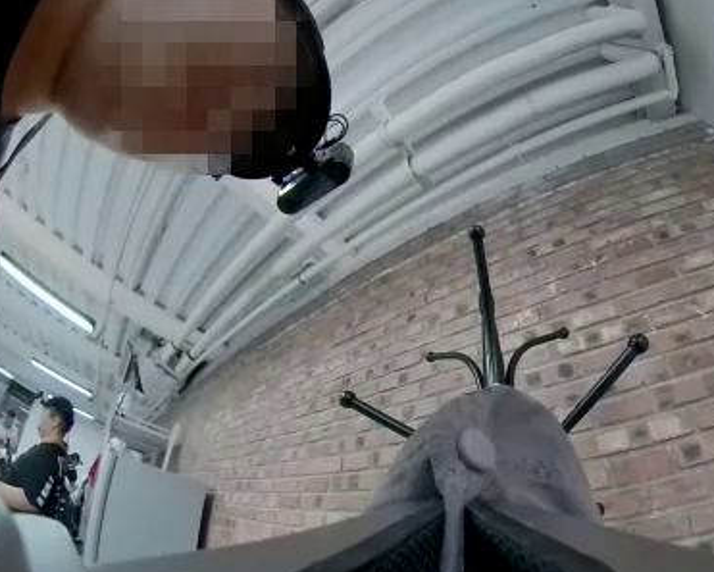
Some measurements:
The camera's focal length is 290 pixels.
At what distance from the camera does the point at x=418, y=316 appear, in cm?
98.2 centimeters or so.

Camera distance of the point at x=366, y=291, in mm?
I'd estimate 1359 millimeters.

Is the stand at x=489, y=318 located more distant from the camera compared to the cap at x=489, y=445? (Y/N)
Y

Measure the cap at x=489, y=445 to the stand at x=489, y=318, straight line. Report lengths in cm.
About 30.7 centimeters.

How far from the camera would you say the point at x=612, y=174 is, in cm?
About 75.4 centimeters from the camera.

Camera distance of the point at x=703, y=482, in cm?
About 17.2 centimeters from the camera.

